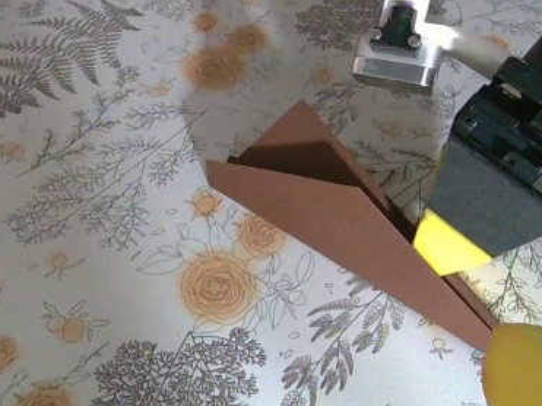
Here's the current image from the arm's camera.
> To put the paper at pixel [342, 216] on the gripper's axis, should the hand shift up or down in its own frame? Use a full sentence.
To aim directly at the paper at pixel [342, 216], the end effector must shift, in its own frame, down.
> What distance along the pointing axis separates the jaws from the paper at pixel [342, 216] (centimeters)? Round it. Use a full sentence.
The along-axis distance from the fingertips to the paper at pixel [342, 216] works out to 18 cm.
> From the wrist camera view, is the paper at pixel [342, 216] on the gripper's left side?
No.
